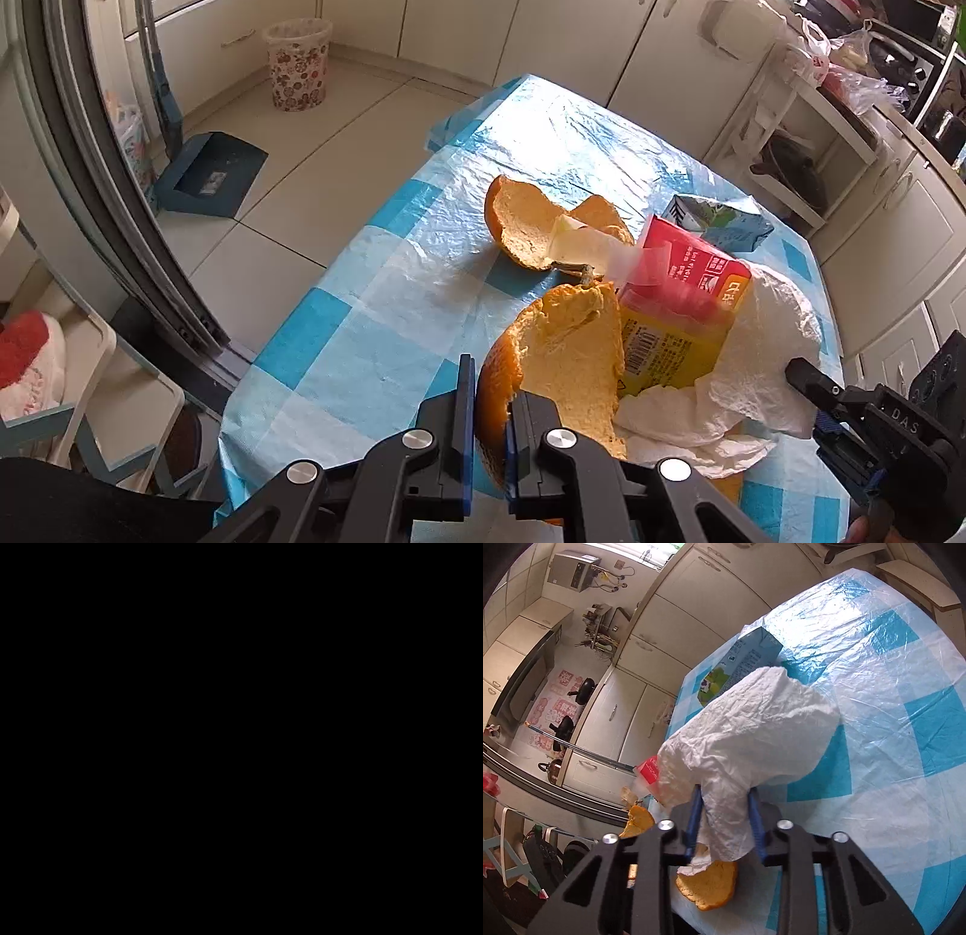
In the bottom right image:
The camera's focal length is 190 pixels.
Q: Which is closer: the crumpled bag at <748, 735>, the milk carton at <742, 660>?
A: crumpled bag
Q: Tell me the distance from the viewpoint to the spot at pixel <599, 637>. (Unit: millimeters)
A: 1310
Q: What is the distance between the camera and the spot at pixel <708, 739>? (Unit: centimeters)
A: 11.4
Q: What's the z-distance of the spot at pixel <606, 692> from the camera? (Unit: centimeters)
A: 115.1
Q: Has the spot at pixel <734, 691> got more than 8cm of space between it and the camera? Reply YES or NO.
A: YES
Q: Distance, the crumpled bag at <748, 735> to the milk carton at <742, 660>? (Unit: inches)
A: 5.3
